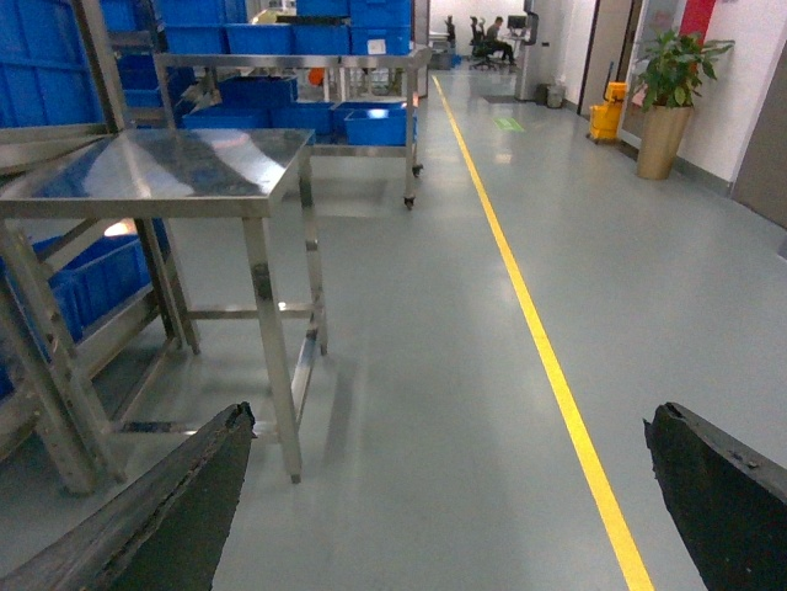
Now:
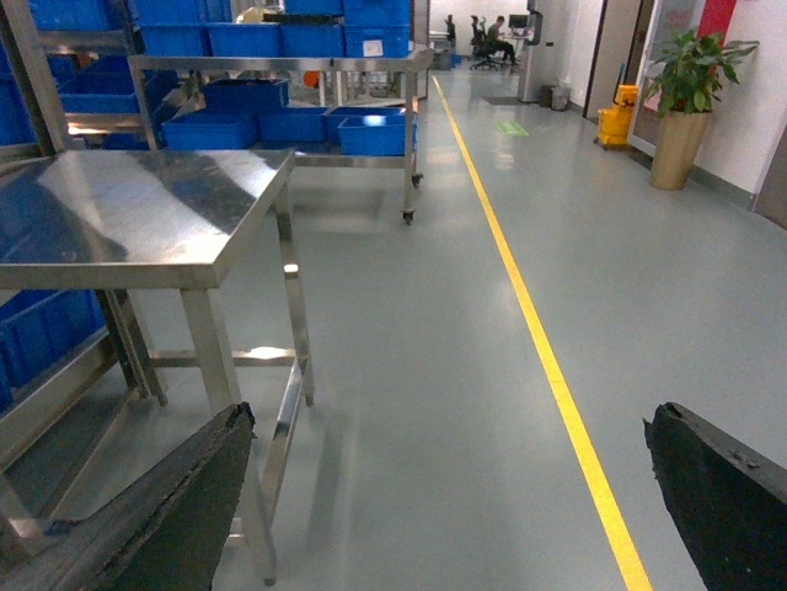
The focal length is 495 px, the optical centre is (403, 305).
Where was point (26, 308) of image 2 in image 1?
[89, 262]
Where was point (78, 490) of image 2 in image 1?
[131, 417]
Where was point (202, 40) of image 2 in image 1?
[221, 39]
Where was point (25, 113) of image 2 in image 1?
[93, 98]
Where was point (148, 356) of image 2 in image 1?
[185, 308]
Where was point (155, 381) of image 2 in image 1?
[191, 332]
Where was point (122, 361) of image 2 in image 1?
[163, 314]
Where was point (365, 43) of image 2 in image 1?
[370, 42]
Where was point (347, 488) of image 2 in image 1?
[357, 416]
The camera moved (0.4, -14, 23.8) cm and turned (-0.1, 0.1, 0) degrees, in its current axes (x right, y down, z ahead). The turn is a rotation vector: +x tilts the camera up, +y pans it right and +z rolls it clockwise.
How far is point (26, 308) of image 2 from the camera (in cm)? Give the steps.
Same point in image 1: (89, 262)
Lens distortion: small
Without the rotation = (89, 262) rotated by (0.1, -0.1, 0) degrees = (88, 261)
Shift in x = 88 - 26 = 62 px
Pixels from centre = 88 - 403 = -315 px
Depth = (focal length * move right - pixels from centre * move ahead) / shift = (495 * 0.4 - (-315) * 23.8) / 62 = (198 - (-7497)) / 62 = 7695 / 62 = 124.1 cm
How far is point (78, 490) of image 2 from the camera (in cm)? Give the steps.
Same point in image 1: (131, 417)
Lens distortion: small
Without the rotation = (131, 417) rotated by (0.1, -0.1, 0) degrees = (130, 416)
Shift in y = 416 - 490 = -74 px
Pixels from centre = 416 - 305 = 111 px
Depth = (focal length * move down - pixels from centre * move ahead) / shift = (495 * (-14) - 111 * 23.8) / (-74) = (-6930 - 2641.8) / (-74) = -9571.8 / (-74) = 129.3 cm
